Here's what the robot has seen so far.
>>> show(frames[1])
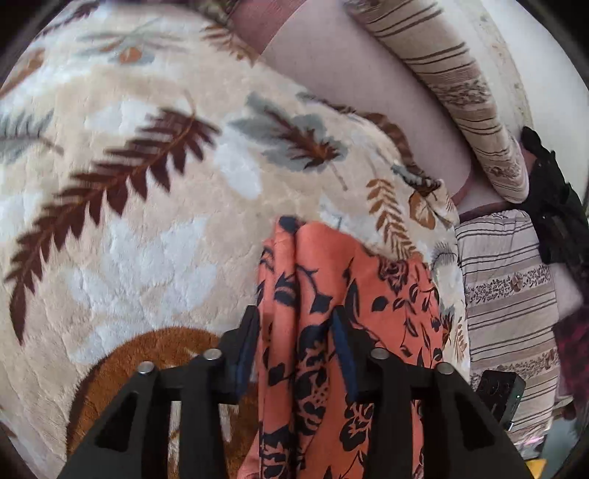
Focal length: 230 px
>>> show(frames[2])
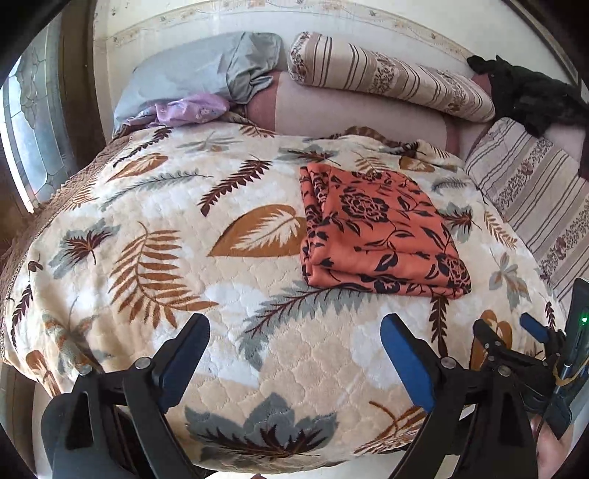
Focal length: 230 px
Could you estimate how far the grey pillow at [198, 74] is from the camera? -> 52.6 centimeters
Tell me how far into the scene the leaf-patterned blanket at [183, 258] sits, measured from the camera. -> 26.4 centimeters
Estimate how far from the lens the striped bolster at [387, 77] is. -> 45.6 centimeters
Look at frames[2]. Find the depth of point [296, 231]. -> 32.2 centimeters
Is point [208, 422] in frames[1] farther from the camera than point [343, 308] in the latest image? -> nope
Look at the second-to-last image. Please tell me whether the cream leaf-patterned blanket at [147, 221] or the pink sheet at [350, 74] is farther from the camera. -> the pink sheet
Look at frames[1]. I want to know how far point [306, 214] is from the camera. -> 20.9 centimeters
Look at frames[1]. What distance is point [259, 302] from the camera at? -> 13.5 centimeters
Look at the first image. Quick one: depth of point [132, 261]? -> 11.1 centimeters
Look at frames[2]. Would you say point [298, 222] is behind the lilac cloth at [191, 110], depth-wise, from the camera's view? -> nope
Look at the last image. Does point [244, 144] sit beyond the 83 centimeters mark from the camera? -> nope
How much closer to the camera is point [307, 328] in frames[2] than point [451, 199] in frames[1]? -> 34.3 centimeters
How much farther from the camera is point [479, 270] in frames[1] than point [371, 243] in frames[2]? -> 24.9 centimeters
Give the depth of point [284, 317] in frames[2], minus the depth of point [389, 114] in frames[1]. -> -13.8 centimeters
